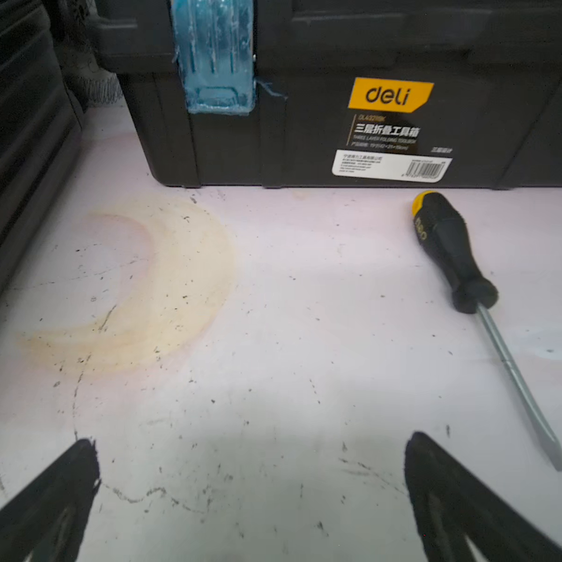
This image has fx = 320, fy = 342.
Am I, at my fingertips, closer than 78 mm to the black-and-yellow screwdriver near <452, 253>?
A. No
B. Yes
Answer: A.
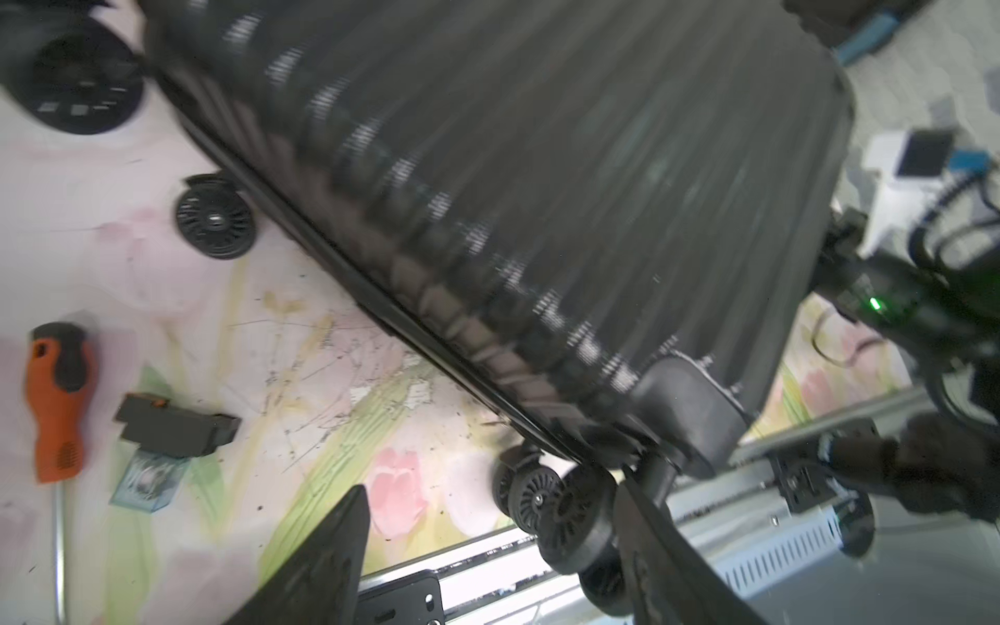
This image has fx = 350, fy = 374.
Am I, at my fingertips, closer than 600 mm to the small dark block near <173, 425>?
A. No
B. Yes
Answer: B.
